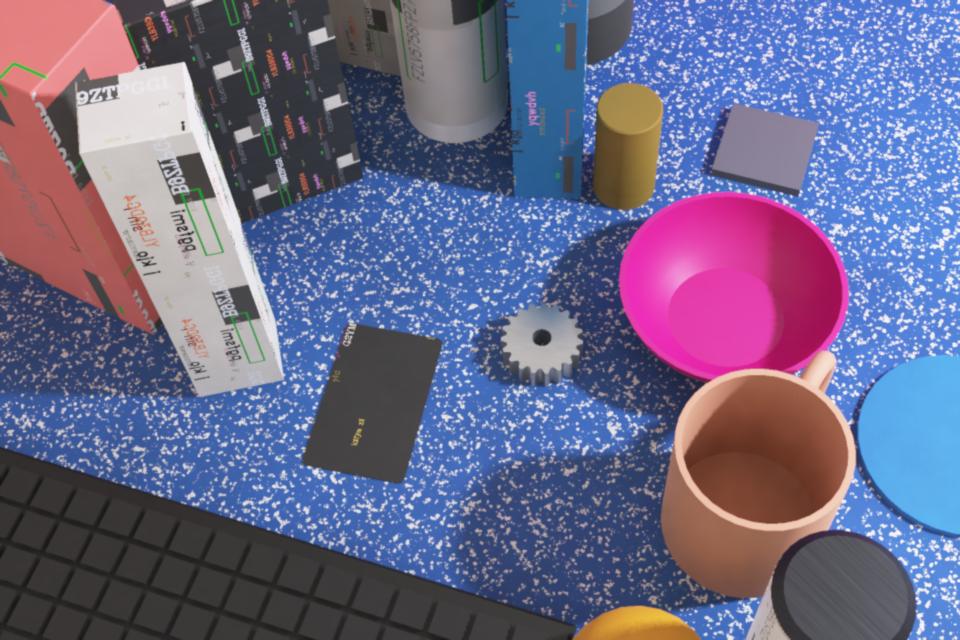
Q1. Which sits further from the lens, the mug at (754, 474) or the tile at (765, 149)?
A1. the tile

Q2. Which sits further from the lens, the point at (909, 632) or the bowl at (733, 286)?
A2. the bowl at (733, 286)

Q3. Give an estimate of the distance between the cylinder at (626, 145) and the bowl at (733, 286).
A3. 0.096 meters

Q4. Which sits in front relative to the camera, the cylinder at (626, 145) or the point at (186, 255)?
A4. the point at (186, 255)

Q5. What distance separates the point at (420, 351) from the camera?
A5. 0.698 meters

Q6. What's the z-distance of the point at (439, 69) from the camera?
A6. 0.718 meters

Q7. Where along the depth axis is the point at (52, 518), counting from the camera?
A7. 0.644 meters

